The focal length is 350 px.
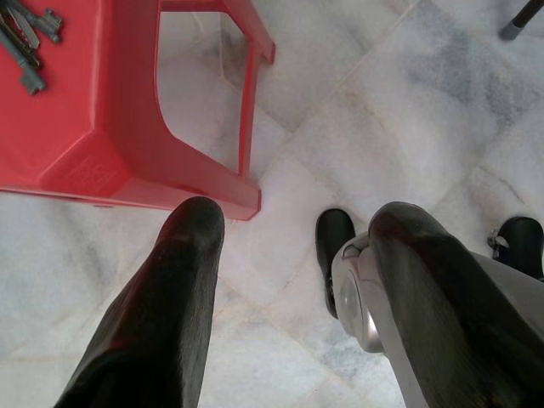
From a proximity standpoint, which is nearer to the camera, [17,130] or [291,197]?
[17,130]

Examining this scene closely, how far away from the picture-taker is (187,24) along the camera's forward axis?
63.8 cm

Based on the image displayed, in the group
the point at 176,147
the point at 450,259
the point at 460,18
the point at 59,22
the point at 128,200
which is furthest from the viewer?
the point at 460,18

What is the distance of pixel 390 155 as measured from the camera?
0.621 metres

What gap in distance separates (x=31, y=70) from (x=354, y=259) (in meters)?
0.274

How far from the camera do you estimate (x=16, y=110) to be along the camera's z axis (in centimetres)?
21.2

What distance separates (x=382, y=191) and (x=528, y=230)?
25.1 cm

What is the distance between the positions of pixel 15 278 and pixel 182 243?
82.5 centimetres

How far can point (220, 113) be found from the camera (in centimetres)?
63.9

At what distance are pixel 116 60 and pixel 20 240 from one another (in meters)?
0.657

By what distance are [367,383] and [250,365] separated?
0.218 m

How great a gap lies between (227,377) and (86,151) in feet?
1.887

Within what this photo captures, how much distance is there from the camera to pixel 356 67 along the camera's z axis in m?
0.622

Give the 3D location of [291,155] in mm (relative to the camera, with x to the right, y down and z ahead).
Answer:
(32, -92, 636)

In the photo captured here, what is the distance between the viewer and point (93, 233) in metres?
0.682

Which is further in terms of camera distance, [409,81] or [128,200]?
[409,81]

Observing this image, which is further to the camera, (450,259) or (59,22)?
(59,22)

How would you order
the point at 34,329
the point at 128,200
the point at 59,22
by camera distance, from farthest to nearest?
the point at 34,329 > the point at 128,200 > the point at 59,22

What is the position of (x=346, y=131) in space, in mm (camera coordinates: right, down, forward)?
(130, -134, 627)

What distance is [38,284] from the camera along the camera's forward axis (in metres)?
0.701

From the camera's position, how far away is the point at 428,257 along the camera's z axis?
0.072 metres

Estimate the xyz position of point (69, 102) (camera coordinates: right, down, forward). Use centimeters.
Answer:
(-12.4, -6.2, 20.8)

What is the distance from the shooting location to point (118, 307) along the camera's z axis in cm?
6.1
